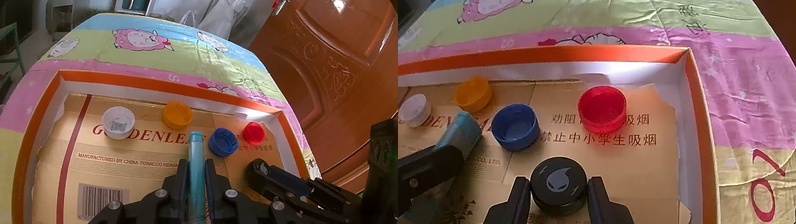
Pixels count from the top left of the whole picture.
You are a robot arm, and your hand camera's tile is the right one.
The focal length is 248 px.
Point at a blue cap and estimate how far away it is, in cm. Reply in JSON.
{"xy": [514, 126], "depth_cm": 15.8}
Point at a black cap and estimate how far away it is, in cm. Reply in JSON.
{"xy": [559, 185], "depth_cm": 11.9}
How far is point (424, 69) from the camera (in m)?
0.203
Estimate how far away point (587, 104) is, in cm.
15.5
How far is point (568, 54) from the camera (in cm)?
16.4
